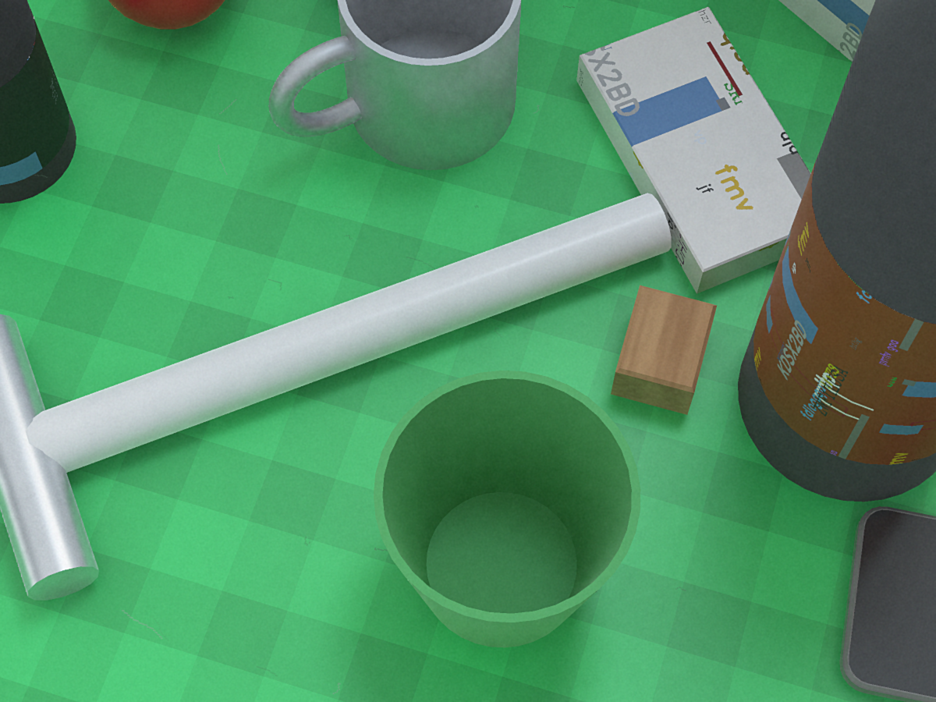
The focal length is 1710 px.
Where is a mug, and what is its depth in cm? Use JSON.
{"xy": [413, 91], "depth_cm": 66.5}
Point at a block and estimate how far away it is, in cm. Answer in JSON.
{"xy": [663, 349], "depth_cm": 65.7}
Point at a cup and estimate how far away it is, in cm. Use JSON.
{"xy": [506, 503], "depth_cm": 65.2}
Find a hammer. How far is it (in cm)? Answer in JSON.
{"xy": [269, 373], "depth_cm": 65.4}
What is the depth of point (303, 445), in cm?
66.6
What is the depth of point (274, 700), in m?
0.62
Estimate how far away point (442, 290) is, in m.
0.67
